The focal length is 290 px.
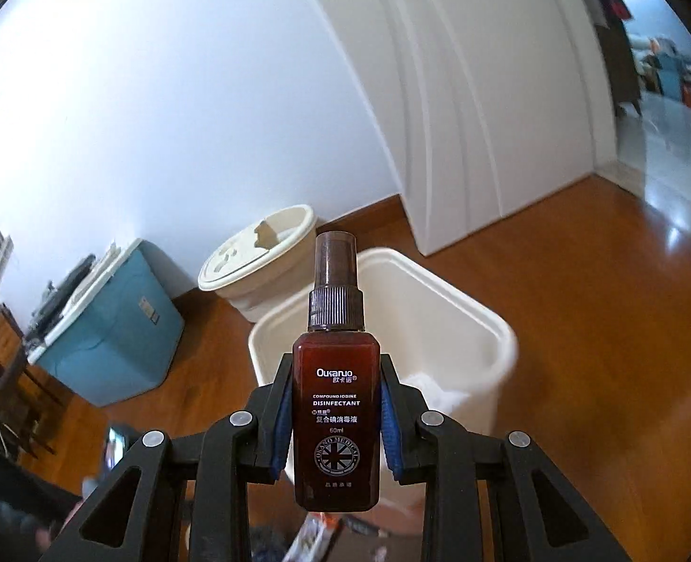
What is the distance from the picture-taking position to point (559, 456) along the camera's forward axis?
25.6cm

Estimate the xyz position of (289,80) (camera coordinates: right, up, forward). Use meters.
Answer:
(-0.158, 0.582, 0.695)

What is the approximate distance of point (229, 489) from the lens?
50mm

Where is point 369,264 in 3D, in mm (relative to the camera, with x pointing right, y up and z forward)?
(34, 23, 412)

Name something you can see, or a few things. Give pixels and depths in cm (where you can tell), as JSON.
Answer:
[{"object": "brown spray bottle", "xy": [335, 392], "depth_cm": 9.5}, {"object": "white bin", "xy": [490, 344]}, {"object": "white door", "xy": [480, 107], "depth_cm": 57.4}]

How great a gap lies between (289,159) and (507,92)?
666mm

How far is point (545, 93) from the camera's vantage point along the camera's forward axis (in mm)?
563

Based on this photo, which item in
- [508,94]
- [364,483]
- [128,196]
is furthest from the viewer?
[128,196]

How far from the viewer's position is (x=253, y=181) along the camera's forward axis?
33.41 inches

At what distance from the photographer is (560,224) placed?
1.946 ft

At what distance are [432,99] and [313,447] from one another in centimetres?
69.2

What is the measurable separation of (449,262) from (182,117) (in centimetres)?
86.1

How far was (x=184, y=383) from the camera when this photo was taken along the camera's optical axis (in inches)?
27.40

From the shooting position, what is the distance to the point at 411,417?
0.268ft

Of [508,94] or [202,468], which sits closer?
[202,468]

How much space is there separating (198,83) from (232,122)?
0.175 metres

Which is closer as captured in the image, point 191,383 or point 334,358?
point 334,358

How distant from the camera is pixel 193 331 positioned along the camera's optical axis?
901 mm
